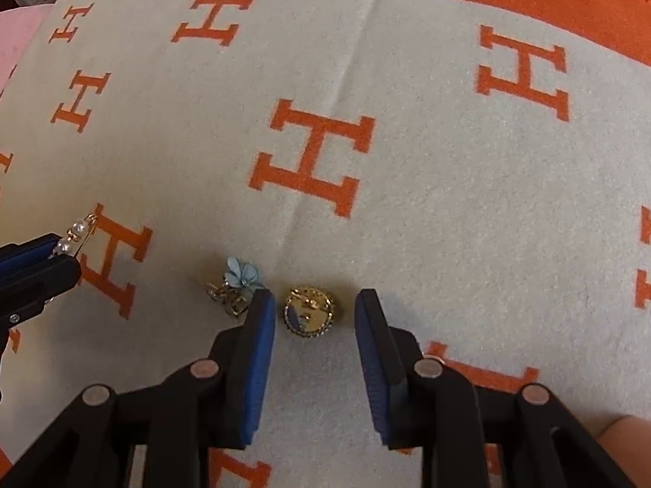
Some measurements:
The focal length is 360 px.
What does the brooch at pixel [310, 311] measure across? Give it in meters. About 0.019 m across.
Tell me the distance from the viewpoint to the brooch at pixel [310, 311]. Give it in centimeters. 13.0 cm, roughly.
